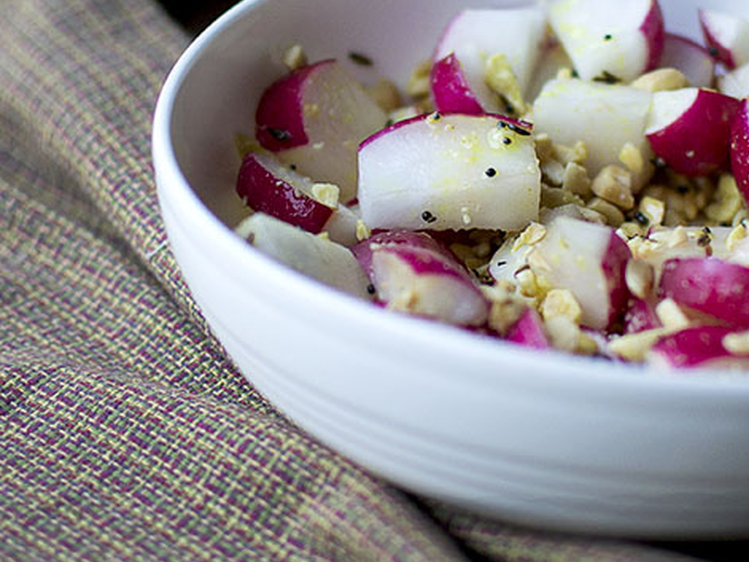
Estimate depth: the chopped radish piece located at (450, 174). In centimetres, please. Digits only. 48
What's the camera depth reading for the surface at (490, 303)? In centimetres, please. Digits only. 46
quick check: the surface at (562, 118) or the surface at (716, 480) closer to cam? surface at (716, 480)
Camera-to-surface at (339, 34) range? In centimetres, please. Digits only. 54
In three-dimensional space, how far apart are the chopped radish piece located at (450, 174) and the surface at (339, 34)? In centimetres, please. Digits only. 7
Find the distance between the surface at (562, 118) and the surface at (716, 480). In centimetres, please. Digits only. 11
